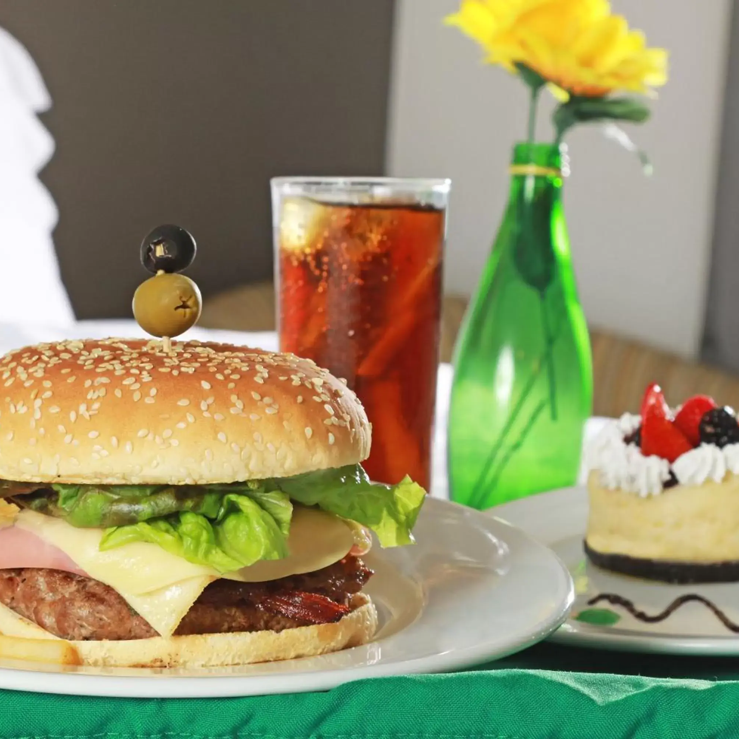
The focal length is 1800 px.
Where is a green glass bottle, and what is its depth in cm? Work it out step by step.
Pixel: (521, 353)
Endpoints: (504, 502), (544, 146)
Span in the image = sqrt((544 - 504)**2 + (502 - 146)**2) = 358 px
Real span ~ 13.9 cm
Distance = focal length * real span / span in the image = 1800 * 13.9 / 358 = 69.9 cm
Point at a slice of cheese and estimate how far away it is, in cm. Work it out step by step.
Pixel: (179, 576)
Endpoints: (20, 526), (349, 550)
Span in the image = sqrt((349 - 20)**2 + (550 - 526)**2) = 330 px
Real span ~ 9.3 cm
Distance = focal length * real span / span in the image = 1800 * 9.3 / 330 = 50.7 cm
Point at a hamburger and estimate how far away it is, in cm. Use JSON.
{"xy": [175, 502], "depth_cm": 50.5}
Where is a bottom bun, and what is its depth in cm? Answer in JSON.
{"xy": [205, 644], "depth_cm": 50.4}
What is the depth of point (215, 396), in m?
0.51
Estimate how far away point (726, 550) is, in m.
0.65
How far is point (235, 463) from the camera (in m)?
0.50
